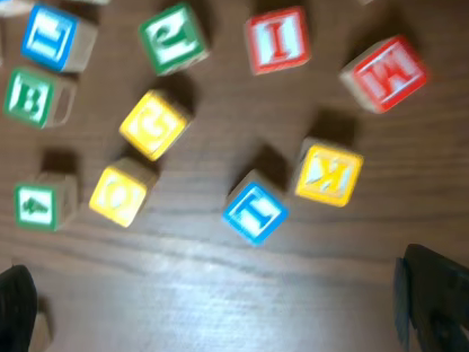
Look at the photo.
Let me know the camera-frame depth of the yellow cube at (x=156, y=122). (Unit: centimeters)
21.8
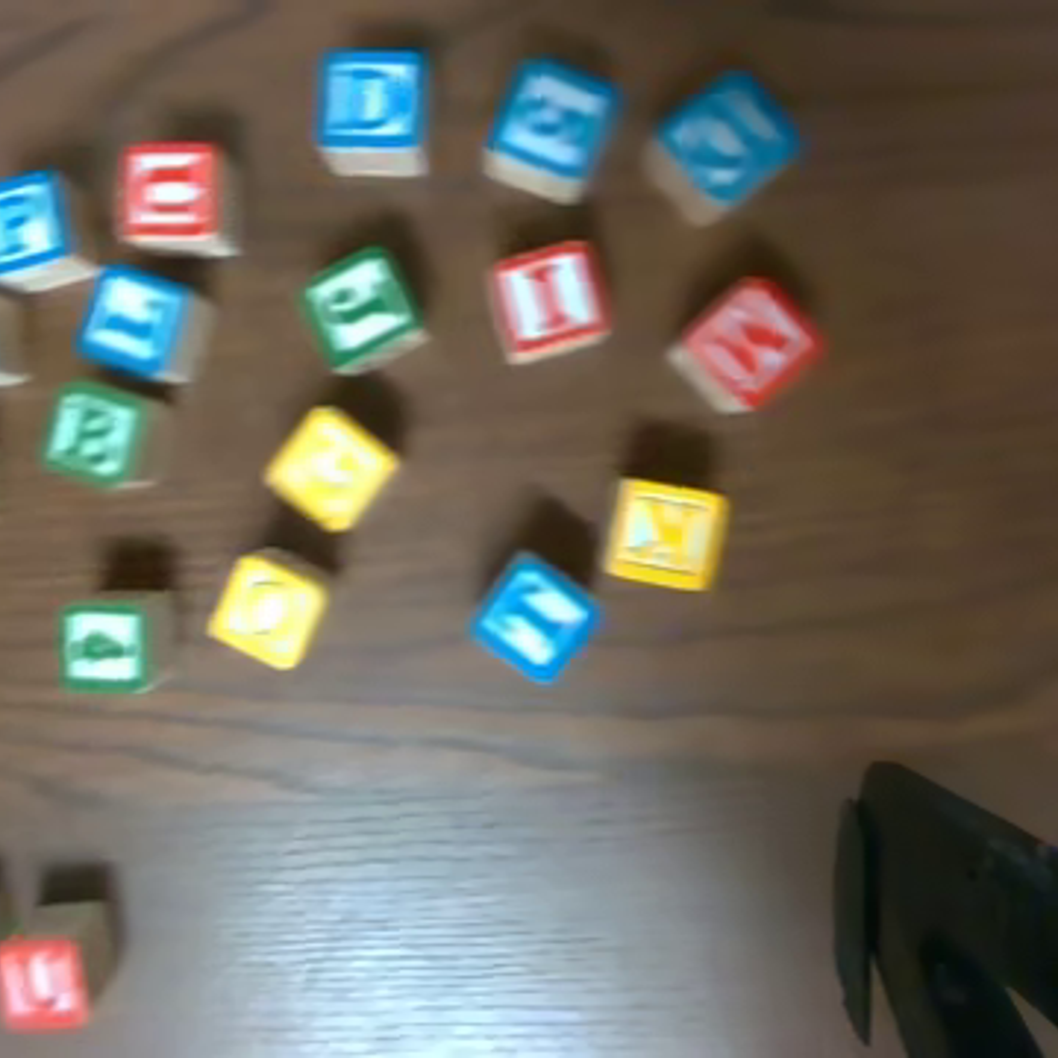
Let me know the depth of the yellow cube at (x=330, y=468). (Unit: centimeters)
30.6
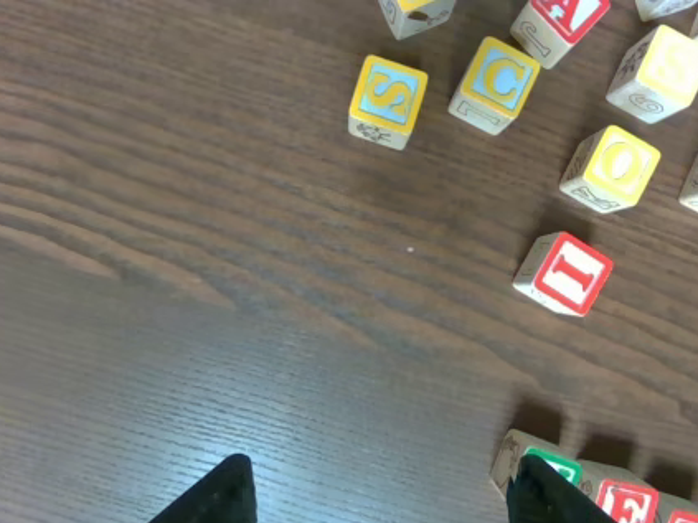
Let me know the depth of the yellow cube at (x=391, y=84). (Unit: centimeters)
24.2
